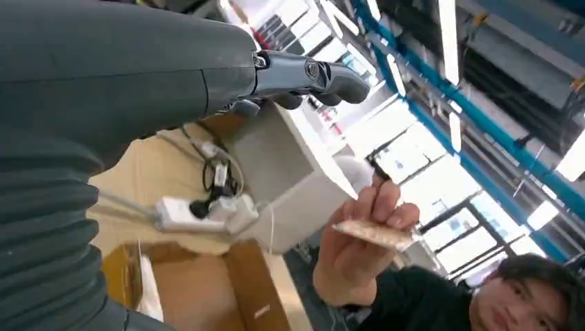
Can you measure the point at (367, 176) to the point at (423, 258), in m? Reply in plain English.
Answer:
Going straight from the point at (367, 176) to the point at (423, 258) covers 0.92 meters.
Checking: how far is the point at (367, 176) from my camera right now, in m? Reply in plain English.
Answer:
From where the picture was taken, the point at (367, 176) is about 2.38 meters away.
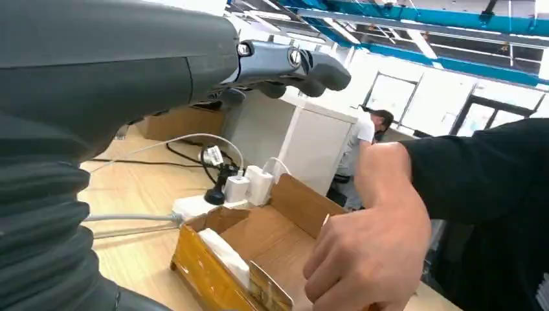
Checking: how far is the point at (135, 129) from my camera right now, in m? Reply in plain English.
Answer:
From where the picture was taken, the point at (135, 129) is about 0.80 meters away.
